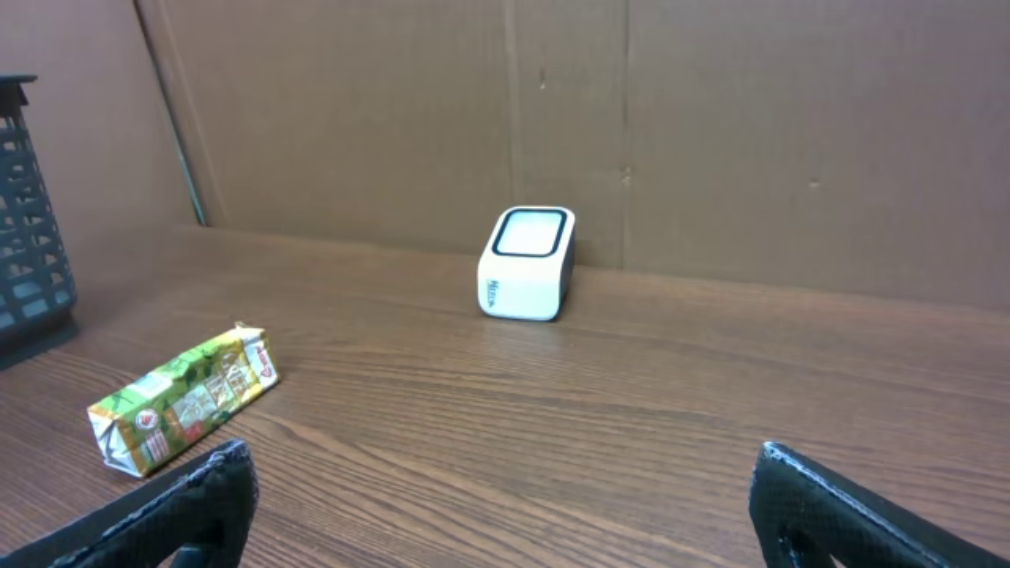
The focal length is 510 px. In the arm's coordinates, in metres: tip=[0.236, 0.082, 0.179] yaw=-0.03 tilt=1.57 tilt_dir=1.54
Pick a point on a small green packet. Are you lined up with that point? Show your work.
Small green packet: pixel (152, 418)
Where the gripper would land if it went straight down: below the picture
Offset right in the picture ≈ -0.262 m
Offset up in the picture ≈ 0.216 m
Picture right, in the arm's axes = (cos(yaw), sin(yaw)) = (cos(-0.03), sin(-0.03)) = (1.000, -0.030)
Picture up, in the arm's axes = (-sin(yaw), cos(yaw)) = (0.030, 1.000)
Move = offset right × picture right + offset up × picture up = -0.262 × (1.000, -0.030) + 0.216 × (0.030, 1.000) = (-0.256, 0.224) m
New position = tip + move = (0.236, 0.082) + (-0.256, 0.224) = (-0.020, 0.306) m
Distance to move = √((-0.256)² + 0.224²) = 0.340 m
Lined up (within 0.02 m)? 0.340 ≥ 0.02, so no
